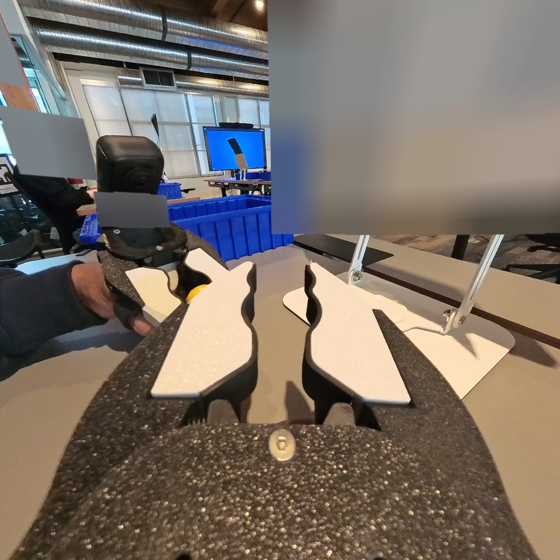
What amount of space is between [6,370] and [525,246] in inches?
149.00

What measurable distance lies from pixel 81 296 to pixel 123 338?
0.229ft

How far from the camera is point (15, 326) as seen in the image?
8.88 inches

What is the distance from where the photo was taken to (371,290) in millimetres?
342

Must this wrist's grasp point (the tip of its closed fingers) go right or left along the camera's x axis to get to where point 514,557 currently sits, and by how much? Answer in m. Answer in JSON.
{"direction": "right", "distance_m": 0.040}

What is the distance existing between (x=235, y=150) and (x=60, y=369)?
12.677 ft

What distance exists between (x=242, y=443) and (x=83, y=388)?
9.96 inches

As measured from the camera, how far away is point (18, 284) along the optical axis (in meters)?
0.23

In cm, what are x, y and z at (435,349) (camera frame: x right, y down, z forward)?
(15.5, 6.9, 23.5)

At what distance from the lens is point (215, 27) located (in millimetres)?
3684

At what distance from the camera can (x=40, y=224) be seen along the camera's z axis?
11.607 feet

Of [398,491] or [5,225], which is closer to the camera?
[398,491]

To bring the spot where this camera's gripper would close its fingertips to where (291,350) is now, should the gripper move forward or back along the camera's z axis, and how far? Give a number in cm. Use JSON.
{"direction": "forward", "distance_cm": 10.5}

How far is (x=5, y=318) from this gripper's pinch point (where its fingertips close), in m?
0.27

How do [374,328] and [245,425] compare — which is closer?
[245,425]

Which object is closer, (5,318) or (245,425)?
(245,425)

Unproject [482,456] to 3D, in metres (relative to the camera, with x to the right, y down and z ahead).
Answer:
(0.046, 0.040, 0.053)

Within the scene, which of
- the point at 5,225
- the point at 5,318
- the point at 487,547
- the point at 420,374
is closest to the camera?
the point at 487,547

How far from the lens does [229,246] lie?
1.606ft

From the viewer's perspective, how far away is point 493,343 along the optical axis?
23.7cm

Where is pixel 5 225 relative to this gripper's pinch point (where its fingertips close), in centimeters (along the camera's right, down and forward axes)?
(-407.1, -79.3, 333.5)

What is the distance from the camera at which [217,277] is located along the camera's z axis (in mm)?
222

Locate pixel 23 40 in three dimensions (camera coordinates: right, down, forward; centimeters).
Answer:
(-300.0, -280.8, 275.0)

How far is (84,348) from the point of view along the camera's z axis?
27.1 centimetres

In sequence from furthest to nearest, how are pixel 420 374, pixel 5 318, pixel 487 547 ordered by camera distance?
1. pixel 5 318
2. pixel 420 374
3. pixel 487 547

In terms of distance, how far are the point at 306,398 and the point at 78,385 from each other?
0.21 metres

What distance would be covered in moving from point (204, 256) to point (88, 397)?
162mm
